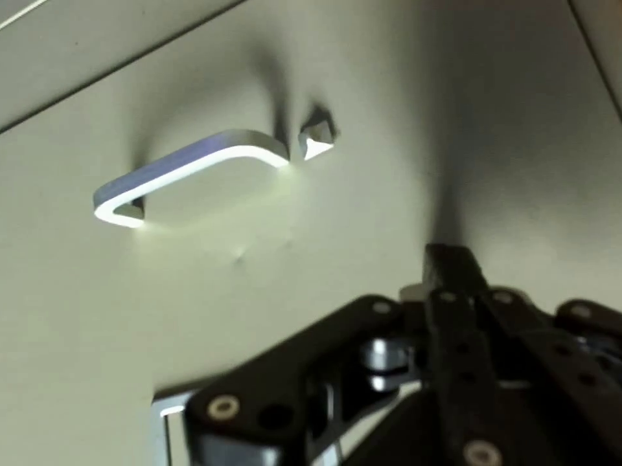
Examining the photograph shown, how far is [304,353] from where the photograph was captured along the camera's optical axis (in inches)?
4.04

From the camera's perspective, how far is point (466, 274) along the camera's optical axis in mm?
140

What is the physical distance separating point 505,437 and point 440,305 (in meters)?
0.051

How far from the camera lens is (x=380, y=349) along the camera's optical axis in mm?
117

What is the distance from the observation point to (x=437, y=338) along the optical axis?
0.099m

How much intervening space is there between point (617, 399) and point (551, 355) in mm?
15

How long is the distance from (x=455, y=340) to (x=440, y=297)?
27mm

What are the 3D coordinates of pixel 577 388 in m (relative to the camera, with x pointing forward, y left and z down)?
(0.082, -0.048, 0.028)

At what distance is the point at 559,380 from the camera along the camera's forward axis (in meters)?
0.084

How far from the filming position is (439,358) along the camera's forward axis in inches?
3.63

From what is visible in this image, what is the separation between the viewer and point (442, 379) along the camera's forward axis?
86mm

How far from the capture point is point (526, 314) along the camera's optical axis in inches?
4.56

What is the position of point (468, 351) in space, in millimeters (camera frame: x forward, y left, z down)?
(93, -32, 24)

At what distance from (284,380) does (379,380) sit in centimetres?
3.7
